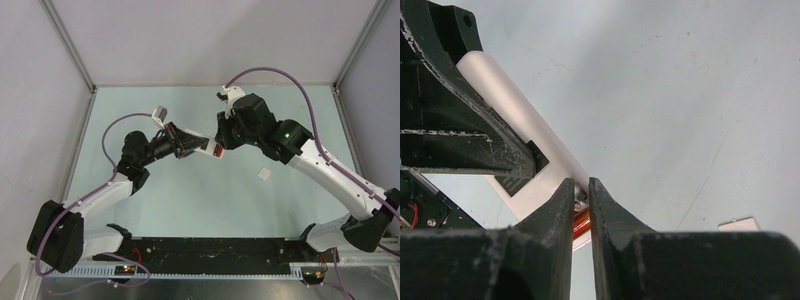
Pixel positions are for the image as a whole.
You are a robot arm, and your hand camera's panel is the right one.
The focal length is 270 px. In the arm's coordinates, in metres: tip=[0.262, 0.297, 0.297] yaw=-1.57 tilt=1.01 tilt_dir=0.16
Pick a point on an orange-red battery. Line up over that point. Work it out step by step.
Orange-red battery: at (582, 221)
Where the gripper would land: (624, 181)
Error right in the picture ~ -0.002 m
Error up in the picture ~ -0.023 m
Picture right, in the arm's axes = (cos(yaw), sin(yaw)) = (cos(-1.57), sin(-1.57)) = (0.001, -1.000)
Picture up, in the arm's axes = (-sin(yaw), cos(yaw)) = (1.000, 0.001)
Move = error right * picture right + error up * picture up = -0.002 * (0.001, -1.000) + (-0.023) * (1.000, 0.001) = (-0.023, 0.002) m
Goal = tip + move = (0.262, 0.297) + (-0.023, 0.002) = (0.239, 0.299) m
Length of the move = sqrt((-0.023)**2 + 0.002**2) = 0.023 m
Lined up to begin with (within 0.02 m)? 0.023 >= 0.02, so no
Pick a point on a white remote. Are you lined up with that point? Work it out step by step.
White remote: at (521, 134)
Where the gripper would land: (624, 181)
Error right in the picture ~ -0.034 m
Error up in the picture ~ 0.026 m
Picture right, in the arm's axes = (cos(yaw), sin(yaw)) = (cos(-1.57), sin(-1.57)) = (0.001, -1.000)
Picture up, in the arm's axes = (-sin(yaw), cos(yaw)) = (1.000, 0.001)
Move = error right * picture right + error up * picture up = -0.034 * (0.001, -1.000) + 0.026 * (1.000, 0.001) = (0.026, 0.034) m
Goal = tip + move = (0.262, 0.297) + (0.026, 0.034) = (0.288, 0.331) m
Length of the move = sqrt(0.026**2 + 0.034**2) = 0.043 m
Lined up (within 0.02 m)? 0.043 >= 0.02, so no
